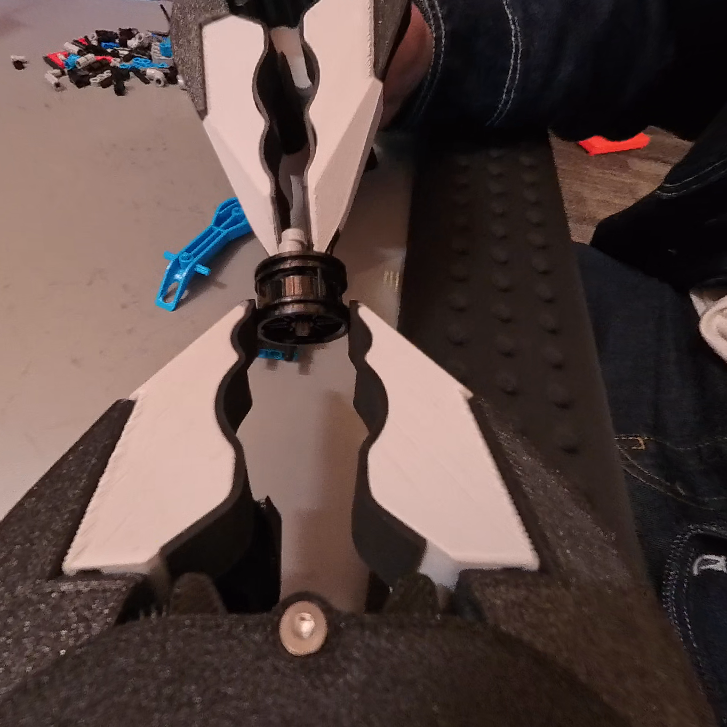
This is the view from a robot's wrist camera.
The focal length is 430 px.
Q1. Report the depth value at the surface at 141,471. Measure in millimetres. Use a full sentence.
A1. In this image, the depth of the surface at 141,471 is roughly 72 millimetres.

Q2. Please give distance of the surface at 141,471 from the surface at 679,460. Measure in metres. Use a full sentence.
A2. A string stretched from the surface at 141,471 to the surface at 679,460 would measure 0.336 metres.

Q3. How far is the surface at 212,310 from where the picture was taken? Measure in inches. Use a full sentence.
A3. The surface at 212,310 lies at roughly 8.7 inches from the camera.

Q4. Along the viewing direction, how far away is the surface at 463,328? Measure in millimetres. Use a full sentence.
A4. The surface at 463,328 appears at a camera distance of 220 millimetres.

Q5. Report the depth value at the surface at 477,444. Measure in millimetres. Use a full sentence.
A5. The range from the camera to the surface at 477,444 is 87 millimetres.

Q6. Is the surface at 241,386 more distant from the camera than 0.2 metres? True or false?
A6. false

